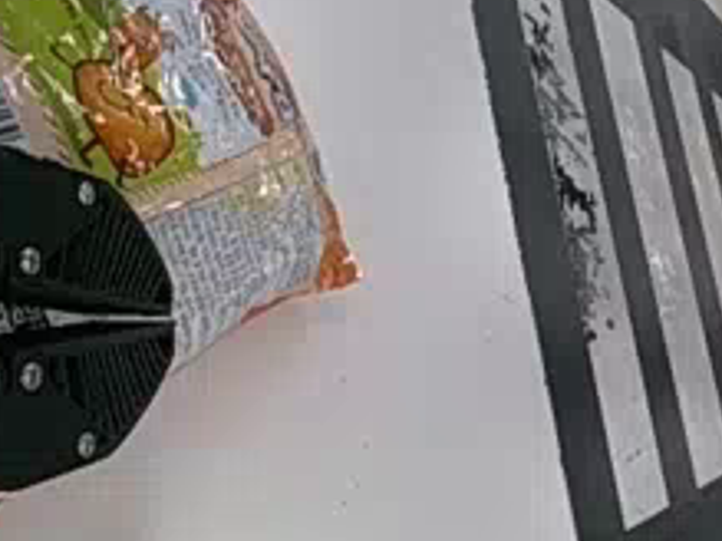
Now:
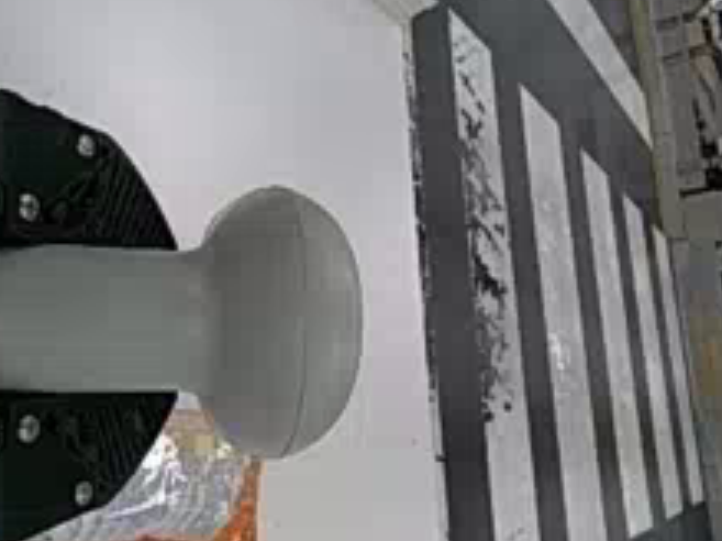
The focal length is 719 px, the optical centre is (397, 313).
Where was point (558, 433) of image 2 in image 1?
[668, 349]
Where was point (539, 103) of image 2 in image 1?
[608, 0]
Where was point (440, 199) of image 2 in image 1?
[511, 109]
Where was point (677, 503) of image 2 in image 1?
out of view
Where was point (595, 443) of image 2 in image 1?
[709, 357]
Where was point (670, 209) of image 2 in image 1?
out of view
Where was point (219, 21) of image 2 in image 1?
out of view
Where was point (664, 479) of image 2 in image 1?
out of view
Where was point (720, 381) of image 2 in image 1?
out of view
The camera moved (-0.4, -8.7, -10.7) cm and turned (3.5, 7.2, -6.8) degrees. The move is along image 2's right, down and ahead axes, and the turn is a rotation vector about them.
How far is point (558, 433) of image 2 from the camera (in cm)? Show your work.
In image 1: (668, 349)
Lens distortion: small
Corrected for the turn = (668, 349) rotated by (-3.5, -7.2, 6.8) degrees = (562, 417)
Shift in y = 417 - 433 = -16 px
Pixels from centre = 417 - 313 = 104 px
Depth = (focal length * move down - pixels from centre * move ahead) / shift = (719 * (-8.7) - 104 * (-10.7)) / (-16) = (-6255.3 - (-1112.8)) / (-16) = -5142.5 / (-16) = 321.4 cm
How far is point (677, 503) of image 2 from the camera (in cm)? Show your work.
In image 1: out of view, so can't triangulate
Depth by eye: about 500.0 cm
